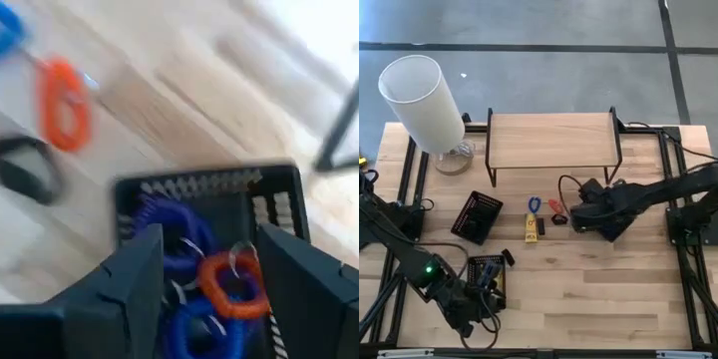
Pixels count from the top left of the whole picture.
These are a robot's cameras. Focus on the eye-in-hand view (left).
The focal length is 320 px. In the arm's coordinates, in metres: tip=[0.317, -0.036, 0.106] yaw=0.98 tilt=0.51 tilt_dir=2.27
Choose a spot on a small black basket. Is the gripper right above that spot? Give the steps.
Small black basket: at (279, 200)
Where the gripper would land: (177, 227)
Gap right in the image ≈ 0.065 m
Gap up in the image ≈ 0.018 m
Image right, in the arm's axes = (cos(yaw), sin(yaw)) = (cos(0.98), sin(0.98)) = (0.557, 0.830)
Image up, in the arm's axes = (-sin(yaw), cos(yaw)) = (-0.830, 0.557)
Move = gap right × image right + gap up × image up = 0.065 × (0.557, 0.830) + 0.018 × (-0.830, 0.557) = (0.021, 0.064) m
Goal = tip + move = (0.317, -0.036) + (0.021, 0.064) = (0.338, 0.028) m
Distance to move = √(0.021² + 0.064²) = 0.067 m
Lined up (within 0.02 m)? 0.067 ≥ 0.02, so no
